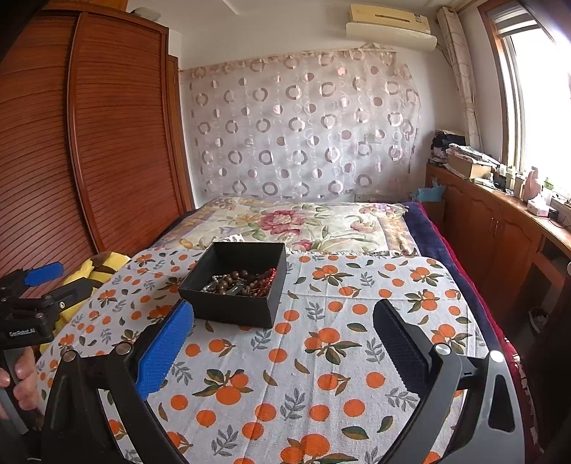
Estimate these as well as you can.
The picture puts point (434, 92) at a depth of 1.48 m.
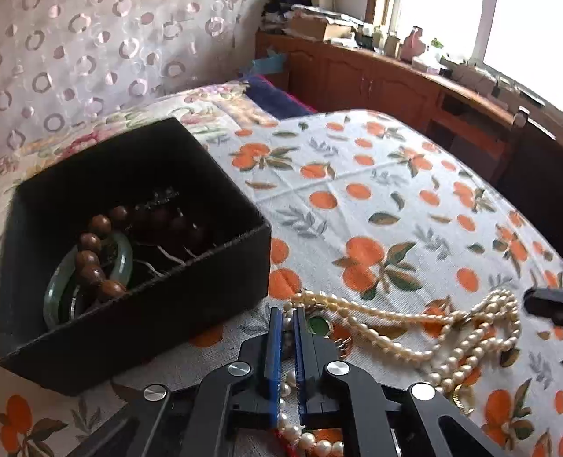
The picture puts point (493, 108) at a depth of 0.80 m.
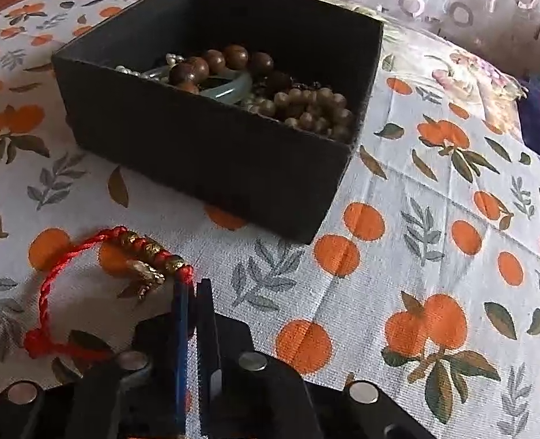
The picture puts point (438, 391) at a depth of 0.12 m.
